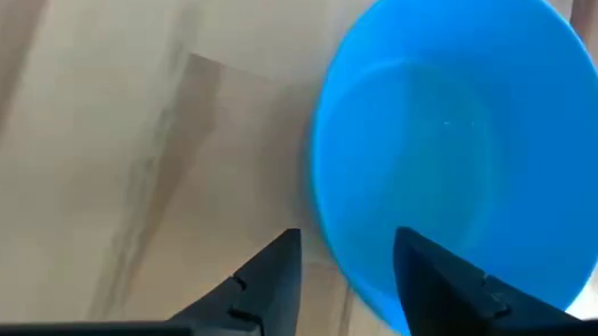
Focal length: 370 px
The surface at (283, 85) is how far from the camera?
14.0 cm
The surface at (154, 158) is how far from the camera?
12.4 cm
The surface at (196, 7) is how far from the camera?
13.2 cm
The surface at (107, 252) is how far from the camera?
11.8 cm
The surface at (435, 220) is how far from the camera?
14.9 cm
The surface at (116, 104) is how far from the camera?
12.2 cm
